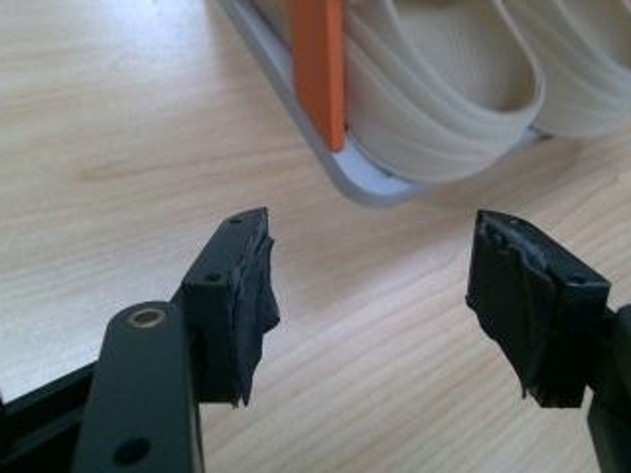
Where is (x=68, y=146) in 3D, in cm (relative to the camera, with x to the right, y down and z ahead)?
(-10.4, -3.8, 18.2)

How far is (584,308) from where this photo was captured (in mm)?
70

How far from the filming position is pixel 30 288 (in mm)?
155

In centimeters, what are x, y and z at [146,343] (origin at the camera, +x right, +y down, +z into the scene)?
(-2.5, 1.6, 6.4)

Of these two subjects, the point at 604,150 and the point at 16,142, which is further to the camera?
the point at 604,150

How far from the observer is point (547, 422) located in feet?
0.615

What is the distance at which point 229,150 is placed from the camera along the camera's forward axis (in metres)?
0.204

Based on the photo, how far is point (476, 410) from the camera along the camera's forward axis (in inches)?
7.12

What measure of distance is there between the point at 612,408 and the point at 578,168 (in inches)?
9.94

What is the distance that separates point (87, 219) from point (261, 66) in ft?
0.396

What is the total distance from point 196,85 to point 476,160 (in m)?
0.141

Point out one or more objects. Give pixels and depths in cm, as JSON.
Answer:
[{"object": "cream slippers", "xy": [493, 79], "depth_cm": 21.1}]

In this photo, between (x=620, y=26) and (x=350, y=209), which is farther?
(x=620, y=26)

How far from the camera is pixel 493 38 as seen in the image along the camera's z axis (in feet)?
0.687

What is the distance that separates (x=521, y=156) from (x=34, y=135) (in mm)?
259

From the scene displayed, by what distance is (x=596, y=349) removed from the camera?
0.070m

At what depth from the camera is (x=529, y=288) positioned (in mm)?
78

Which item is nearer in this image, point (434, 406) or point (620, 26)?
point (434, 406)
